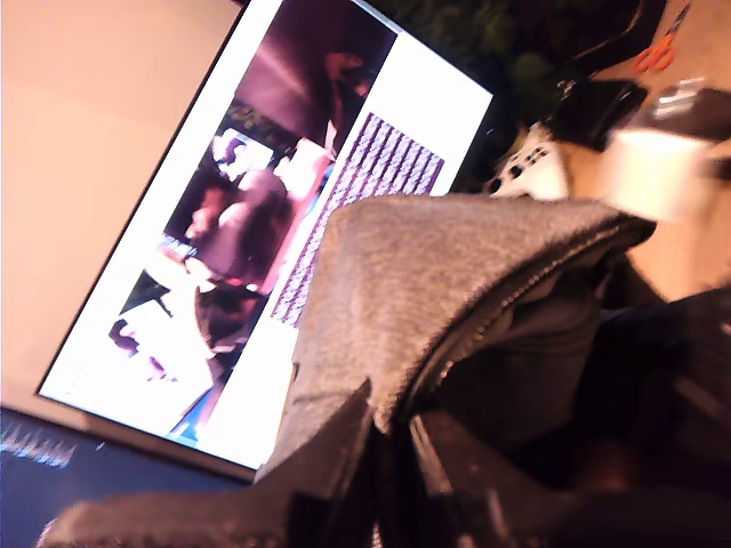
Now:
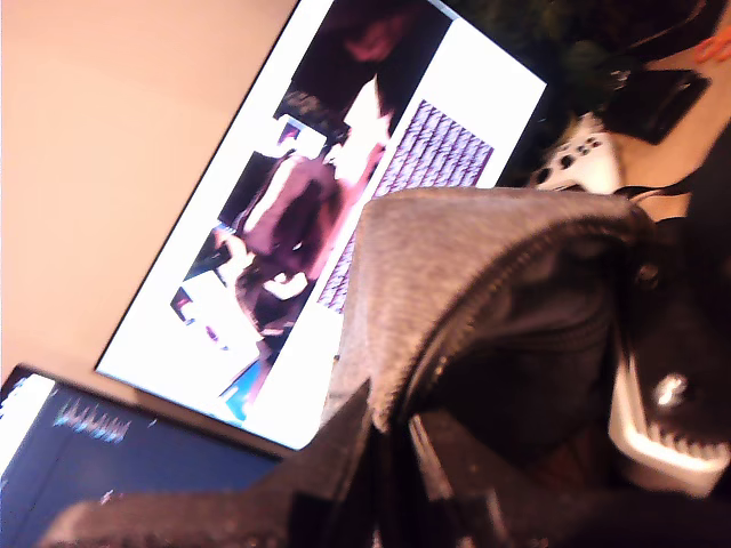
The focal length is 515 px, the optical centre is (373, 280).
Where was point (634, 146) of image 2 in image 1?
[581, 155]
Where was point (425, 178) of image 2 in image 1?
[376, 190]
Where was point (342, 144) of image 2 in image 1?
[289, 157]
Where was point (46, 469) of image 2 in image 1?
out of view
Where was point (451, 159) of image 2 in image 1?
[402, 170]
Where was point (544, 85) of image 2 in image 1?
[490, 96]
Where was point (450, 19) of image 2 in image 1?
[395, 34]
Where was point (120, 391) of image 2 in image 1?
[68, 415]
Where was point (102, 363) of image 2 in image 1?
[44, 386]
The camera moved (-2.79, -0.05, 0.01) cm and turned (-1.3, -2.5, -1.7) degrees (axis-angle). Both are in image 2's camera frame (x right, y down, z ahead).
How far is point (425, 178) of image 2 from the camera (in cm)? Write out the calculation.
Same point in image 1: (376, 190)
Lens distortion: small
Without the rotation = (376, 190) rotated by (1.3, 2.5, 1.7) degrees = (401, 178)
Shift in x = 401 - 425 = -24 px
Pixels from centre = 401 - 373 = 28 px
Depth = (focal length · move right - pixels from centre · move ahead) / shift = (515 · (-2.79) - 28 · 0.01) / (-24) = (-1436.85 - 0.28) / (-24) = -1437.13 / (-24) = 59.9 cm
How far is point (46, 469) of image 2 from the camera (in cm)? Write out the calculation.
Same point in image 1: out of view, so can't triangulate
Depth ≈ 46.5 cm
